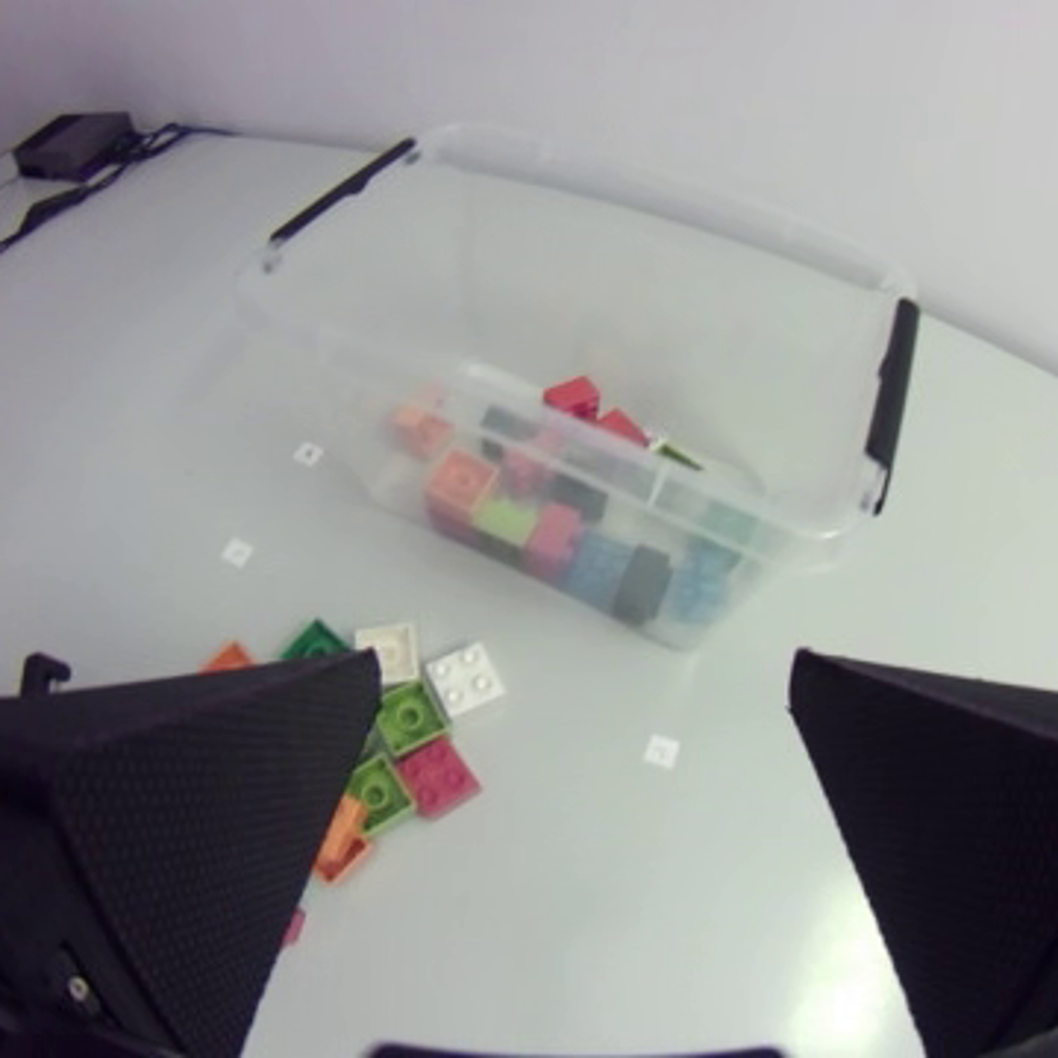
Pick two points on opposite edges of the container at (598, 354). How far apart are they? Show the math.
Real size ≈ 22.6 cm
Edges: (483, 552), (662, 179)
Size in pixels = √((662 − 483)² + (552 − 179)²) = 414 px
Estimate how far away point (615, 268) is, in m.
0.371
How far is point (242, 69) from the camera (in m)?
0.615
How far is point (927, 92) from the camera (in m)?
0.416
